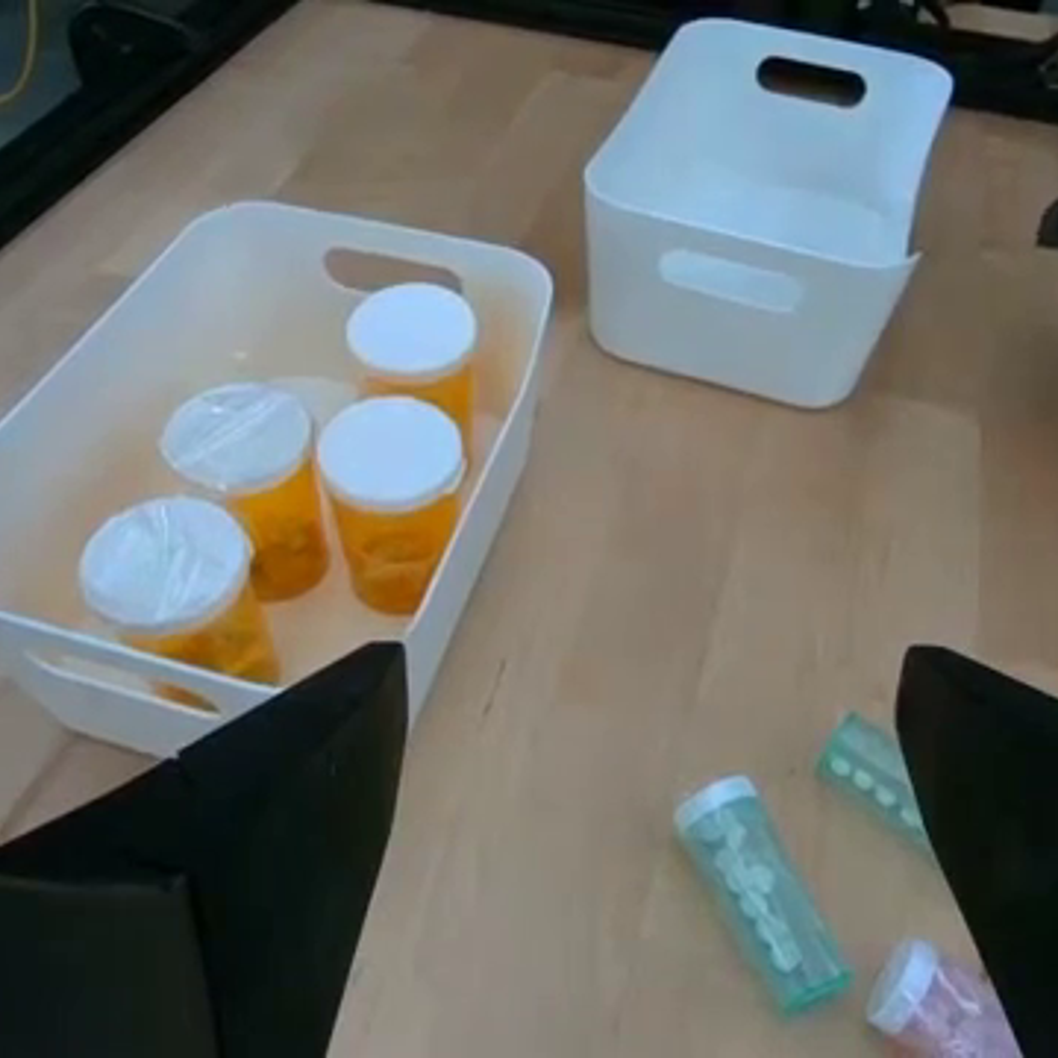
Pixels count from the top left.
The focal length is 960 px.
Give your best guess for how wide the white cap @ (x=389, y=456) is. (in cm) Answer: I'd say 4.4 centimeters.
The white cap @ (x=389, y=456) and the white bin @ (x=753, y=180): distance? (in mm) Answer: Close to 336 millimeters.
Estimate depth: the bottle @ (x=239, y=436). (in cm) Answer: That's 29.4 centimeters.
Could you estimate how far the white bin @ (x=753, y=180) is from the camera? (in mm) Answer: About 532 millimeters.
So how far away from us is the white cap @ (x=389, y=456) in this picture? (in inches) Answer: 11.6 inches or so.
